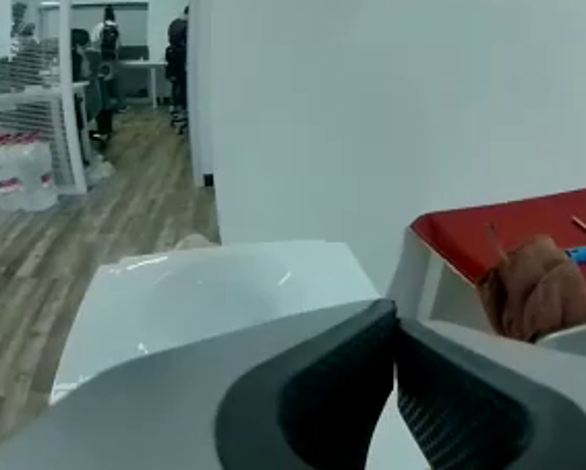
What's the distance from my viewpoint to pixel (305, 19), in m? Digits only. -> 0.392
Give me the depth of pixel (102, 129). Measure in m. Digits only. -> 3.411
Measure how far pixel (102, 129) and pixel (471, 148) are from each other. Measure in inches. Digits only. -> 156.1
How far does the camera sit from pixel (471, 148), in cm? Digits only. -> 56.1
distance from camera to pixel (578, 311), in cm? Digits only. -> 16.6
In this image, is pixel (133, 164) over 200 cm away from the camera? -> Yes.
